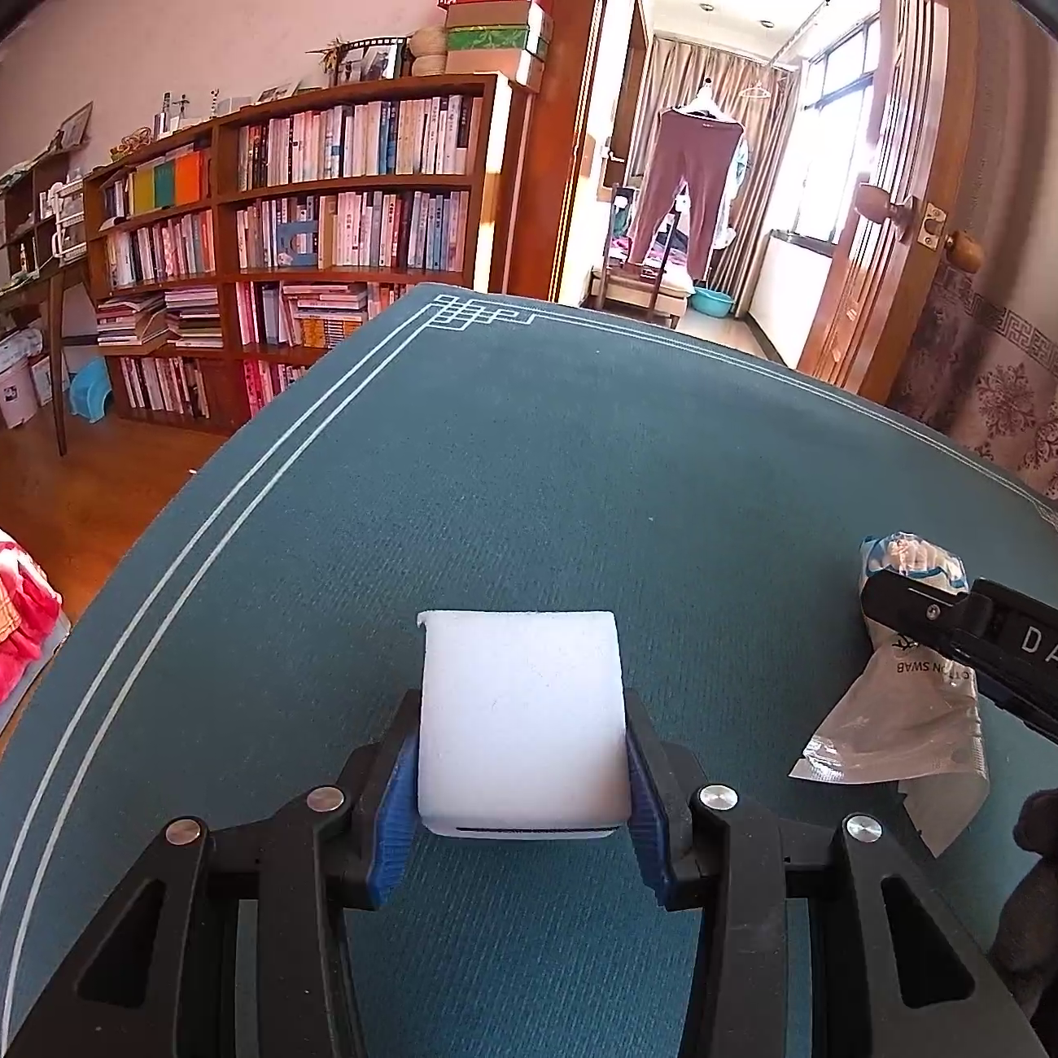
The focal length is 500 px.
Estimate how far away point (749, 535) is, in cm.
21.0
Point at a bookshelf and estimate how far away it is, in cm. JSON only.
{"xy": [483, 189], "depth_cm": 83.0}
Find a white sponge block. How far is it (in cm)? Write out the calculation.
Pixel: (524, 714)
Edge pixels: (420, 725), (624, 725)
Size in pixels = 624 − 420 = 204 px
Actual size ≈ 4.3 cm
Depth = focal length × actual size / size in pixels = 500 × 4.3 / 204 = 10.5 cm
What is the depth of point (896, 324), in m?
0.42
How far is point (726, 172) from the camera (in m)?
1.66
